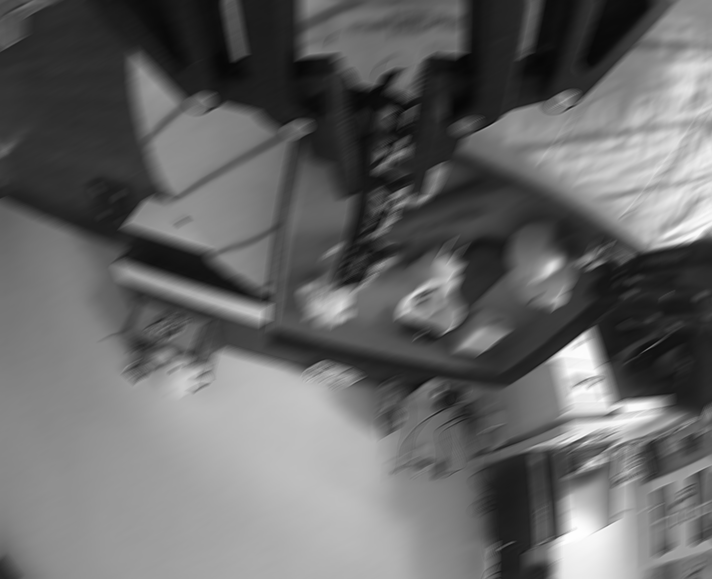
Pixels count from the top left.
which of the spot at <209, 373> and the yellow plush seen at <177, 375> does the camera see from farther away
The spot at <209, 373>.
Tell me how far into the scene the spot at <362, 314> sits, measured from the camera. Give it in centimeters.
34 cm.
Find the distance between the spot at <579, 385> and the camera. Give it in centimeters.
86 cm.
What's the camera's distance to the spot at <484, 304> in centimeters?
31 cm.
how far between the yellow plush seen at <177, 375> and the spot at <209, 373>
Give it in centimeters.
23 cm.
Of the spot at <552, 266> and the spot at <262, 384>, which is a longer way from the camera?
The spot at <262, 384>.
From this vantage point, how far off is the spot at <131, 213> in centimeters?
123 cm.
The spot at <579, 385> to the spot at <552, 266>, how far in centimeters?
95 cm.
